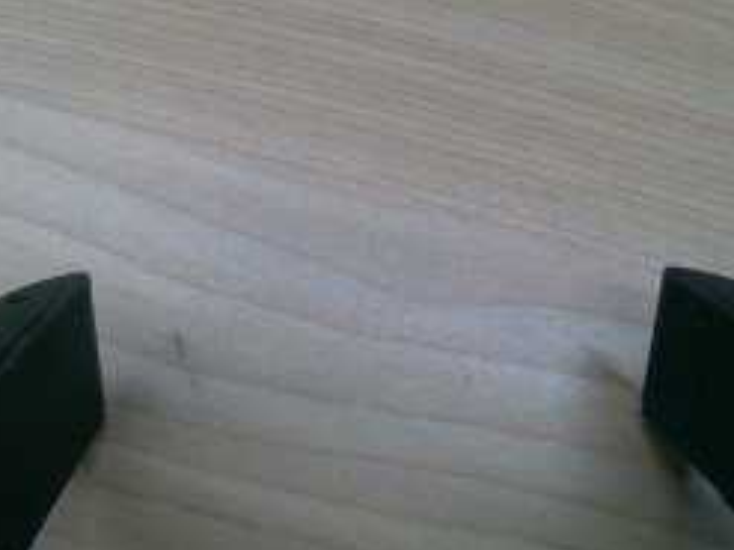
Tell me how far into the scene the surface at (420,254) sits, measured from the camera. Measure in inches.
~4.4 in

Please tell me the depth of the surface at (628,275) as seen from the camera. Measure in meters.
~0.114 m

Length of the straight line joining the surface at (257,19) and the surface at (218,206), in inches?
~1.9 in

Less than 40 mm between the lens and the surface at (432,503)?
No

